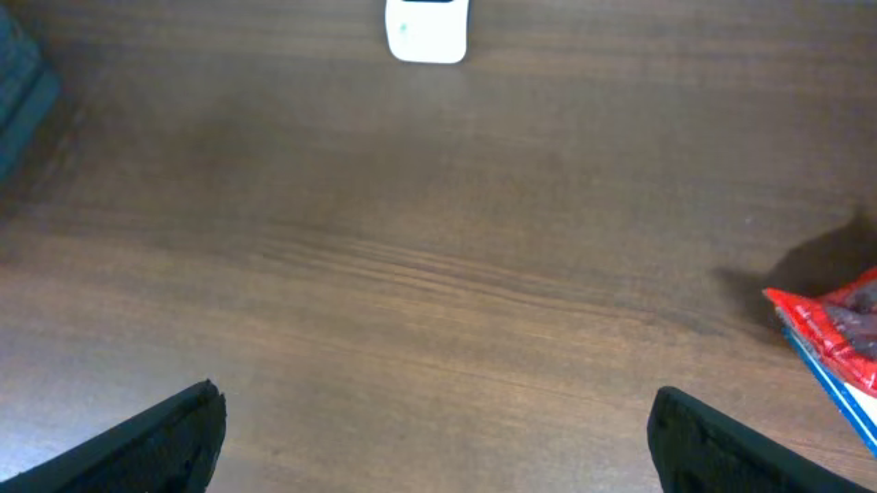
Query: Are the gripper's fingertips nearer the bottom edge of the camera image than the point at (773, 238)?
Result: yes
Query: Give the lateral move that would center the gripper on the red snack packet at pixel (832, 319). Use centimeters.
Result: 28.1 cm to the right
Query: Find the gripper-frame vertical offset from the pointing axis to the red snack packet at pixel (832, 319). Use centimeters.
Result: 10.7 cm down
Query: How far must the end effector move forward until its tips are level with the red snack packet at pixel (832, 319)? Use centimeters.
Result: ~19.3 cm
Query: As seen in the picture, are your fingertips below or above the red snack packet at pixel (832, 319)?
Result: below
